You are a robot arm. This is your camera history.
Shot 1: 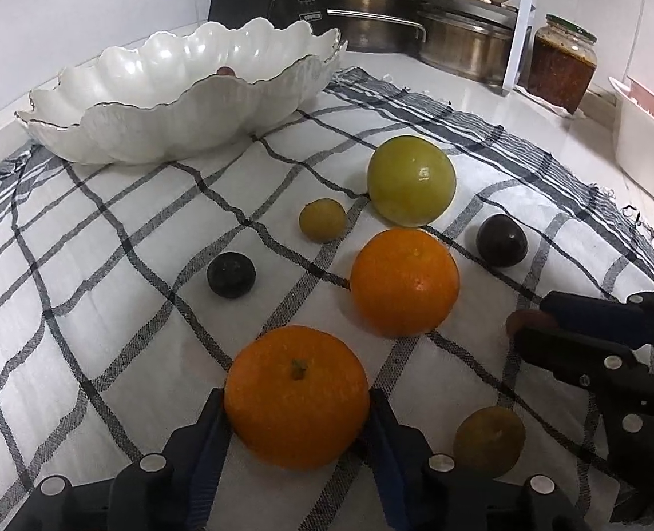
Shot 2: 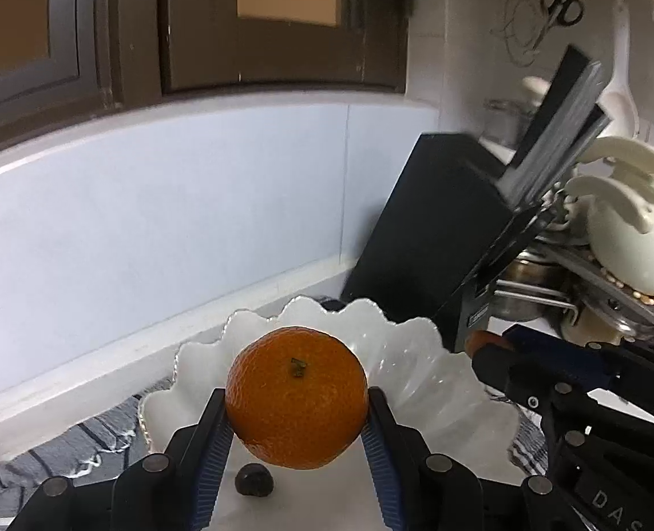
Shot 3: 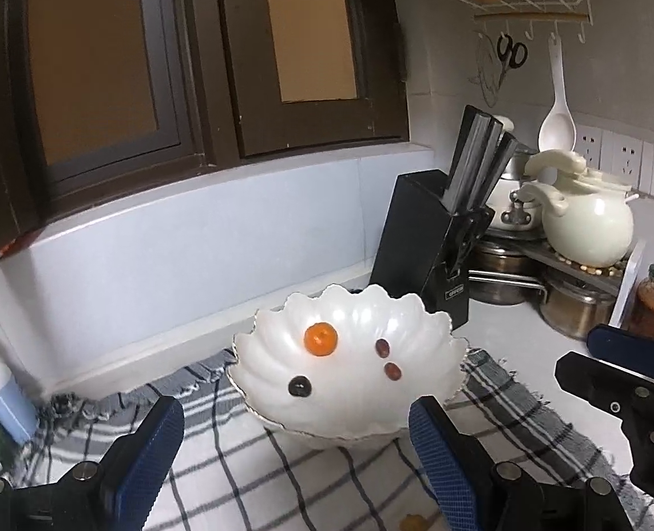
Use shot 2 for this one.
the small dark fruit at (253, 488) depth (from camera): 21.2 cm
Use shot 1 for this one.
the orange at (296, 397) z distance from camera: 9.0 cm
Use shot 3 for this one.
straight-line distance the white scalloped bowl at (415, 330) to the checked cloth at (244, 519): 32.5 cm
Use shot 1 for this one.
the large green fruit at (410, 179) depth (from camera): 16.4 cm
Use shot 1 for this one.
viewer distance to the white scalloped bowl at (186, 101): 16.5 cm
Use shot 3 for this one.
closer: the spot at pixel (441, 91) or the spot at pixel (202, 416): the spot at pixel (202, 416)
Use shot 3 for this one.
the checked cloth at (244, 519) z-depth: 26.3 cm
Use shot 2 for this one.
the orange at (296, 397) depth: 8.9 cm
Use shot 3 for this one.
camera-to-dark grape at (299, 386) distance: 40.0 cm
